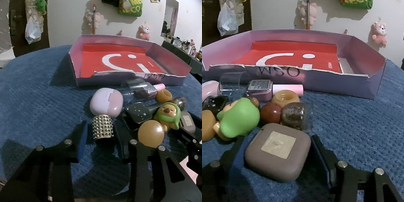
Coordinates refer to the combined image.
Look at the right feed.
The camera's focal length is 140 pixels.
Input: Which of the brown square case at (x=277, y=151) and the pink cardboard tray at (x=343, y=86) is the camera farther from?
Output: The pink cardboard tray is the farther one.
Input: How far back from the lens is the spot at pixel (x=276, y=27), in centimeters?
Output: Roughly 133.8 cm from the viewpoint.
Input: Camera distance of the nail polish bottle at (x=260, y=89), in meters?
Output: Roughly 0.168 m.
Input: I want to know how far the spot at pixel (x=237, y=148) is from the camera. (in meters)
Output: Maybe 0.087 m.
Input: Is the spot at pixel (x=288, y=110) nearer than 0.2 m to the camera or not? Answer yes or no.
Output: yes
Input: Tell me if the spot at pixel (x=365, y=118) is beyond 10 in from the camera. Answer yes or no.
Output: no
